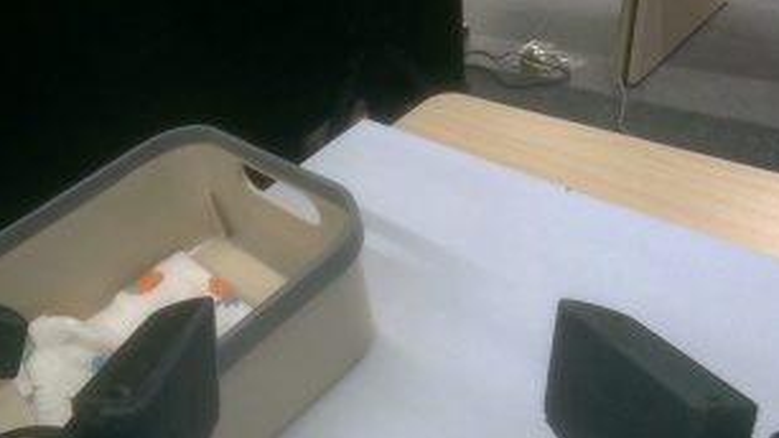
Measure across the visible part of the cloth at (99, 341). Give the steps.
Physical size ~ 13.4 cm
Opposite edges: (18, 388), (213, 278)
Size in the image = sqrt((213 - 18)**2 + (388 - 278)**2) = 224 px
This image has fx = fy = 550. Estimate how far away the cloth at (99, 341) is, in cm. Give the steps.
Depth = focal length * physical size / size in the image = 550 * 13.4 / 224 = 32.9 cm
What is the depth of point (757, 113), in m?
1.37
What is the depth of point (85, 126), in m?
1.00
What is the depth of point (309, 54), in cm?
131.4
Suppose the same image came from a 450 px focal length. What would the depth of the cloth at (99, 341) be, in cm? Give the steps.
Depth = focal length * physical size / size in the image = 450 * 13.4 / 224 = 26.9 cm
